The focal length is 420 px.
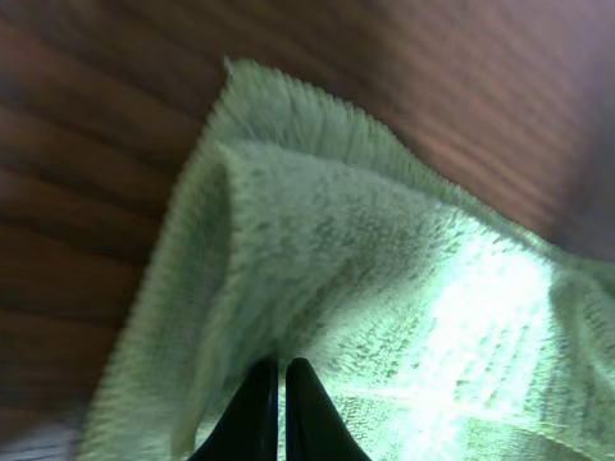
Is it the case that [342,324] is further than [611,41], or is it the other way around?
[611,41]

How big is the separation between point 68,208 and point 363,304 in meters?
0.075

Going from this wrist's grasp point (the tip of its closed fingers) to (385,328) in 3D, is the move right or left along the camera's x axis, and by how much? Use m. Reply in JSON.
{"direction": "right", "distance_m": 0.030}

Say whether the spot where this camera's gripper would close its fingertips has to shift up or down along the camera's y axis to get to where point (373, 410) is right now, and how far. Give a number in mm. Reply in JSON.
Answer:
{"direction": "down", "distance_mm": 20}

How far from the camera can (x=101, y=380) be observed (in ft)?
0.279

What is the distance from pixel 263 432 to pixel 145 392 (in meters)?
0.038

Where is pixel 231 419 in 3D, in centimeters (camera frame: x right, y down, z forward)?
(-1.2, 3.0, 6.4)

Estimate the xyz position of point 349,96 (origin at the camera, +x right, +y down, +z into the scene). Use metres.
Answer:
(0.010, -0.033, 0.105)

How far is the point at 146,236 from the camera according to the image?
84mm

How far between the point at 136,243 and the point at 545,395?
0.172m

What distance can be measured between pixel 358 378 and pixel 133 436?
0.061 meters

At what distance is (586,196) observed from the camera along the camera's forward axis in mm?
186

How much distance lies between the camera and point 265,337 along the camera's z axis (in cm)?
10.0

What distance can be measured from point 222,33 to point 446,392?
0.130 meters

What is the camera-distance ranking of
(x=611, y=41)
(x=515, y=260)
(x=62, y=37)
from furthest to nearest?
(x=611, y=41) → (x=515, y=260) → (x=62, y=37)

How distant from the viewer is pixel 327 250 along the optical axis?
103mm

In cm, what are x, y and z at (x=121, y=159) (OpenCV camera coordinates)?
(-3.6, -1.4, 7.8)

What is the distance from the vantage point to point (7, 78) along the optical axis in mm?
65

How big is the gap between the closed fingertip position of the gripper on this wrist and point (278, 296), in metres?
0.019

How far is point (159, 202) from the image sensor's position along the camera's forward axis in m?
0.084

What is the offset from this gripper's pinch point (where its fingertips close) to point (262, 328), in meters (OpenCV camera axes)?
(-0.003, -0.011, 0.004)

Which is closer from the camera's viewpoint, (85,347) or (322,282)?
(85,347)

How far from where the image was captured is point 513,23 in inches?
5.27

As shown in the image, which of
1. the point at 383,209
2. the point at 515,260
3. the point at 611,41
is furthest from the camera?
the point at 611,41

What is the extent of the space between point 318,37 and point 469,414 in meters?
0.139

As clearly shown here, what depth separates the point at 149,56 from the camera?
77 millimetres
